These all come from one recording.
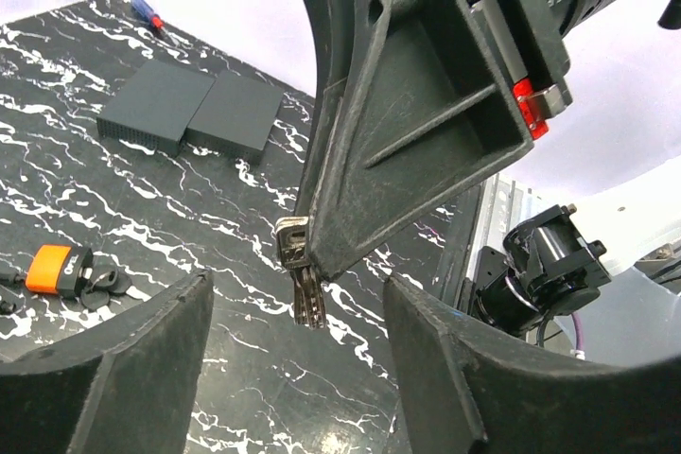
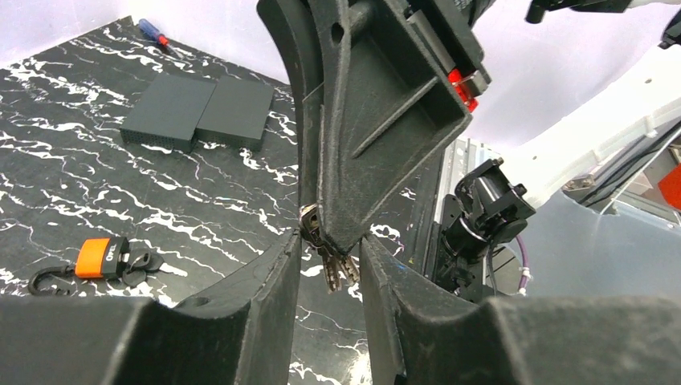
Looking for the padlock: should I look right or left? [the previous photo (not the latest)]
left
